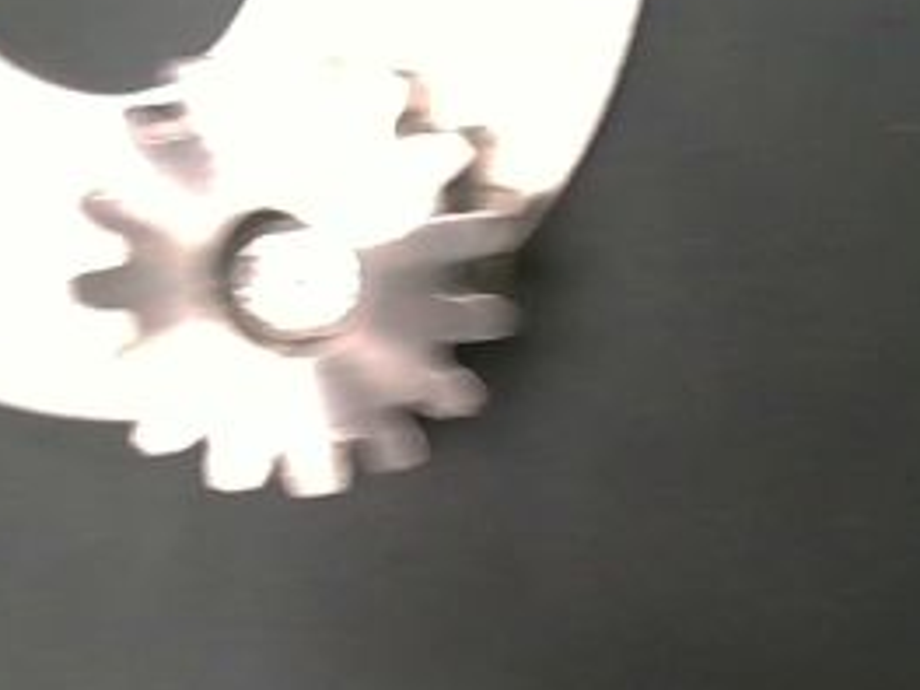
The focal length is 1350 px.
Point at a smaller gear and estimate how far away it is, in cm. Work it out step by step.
Position in the image: (316, 239)
Edges: (122, 264), (502, 296)
Size in the image = √((502 − 122)² + (296 − 264)²) = 381 px
Physical size ≈ 4.3 cm
Depth = focal length × physical size ÷ size in the image = 1350 × 4.3 ÷ 381 = 15.2 cm
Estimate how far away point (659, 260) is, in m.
0.18
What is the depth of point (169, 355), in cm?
15.5
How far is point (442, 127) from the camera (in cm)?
17.3
